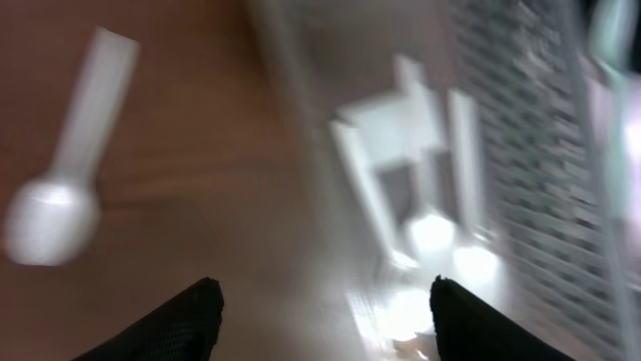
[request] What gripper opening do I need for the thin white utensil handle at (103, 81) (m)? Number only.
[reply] 0.032
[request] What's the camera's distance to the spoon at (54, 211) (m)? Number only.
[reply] 0.222
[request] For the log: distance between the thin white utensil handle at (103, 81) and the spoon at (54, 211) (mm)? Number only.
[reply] 95
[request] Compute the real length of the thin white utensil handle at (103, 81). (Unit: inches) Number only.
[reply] 4.1
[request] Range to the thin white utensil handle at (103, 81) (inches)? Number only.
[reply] 8.7
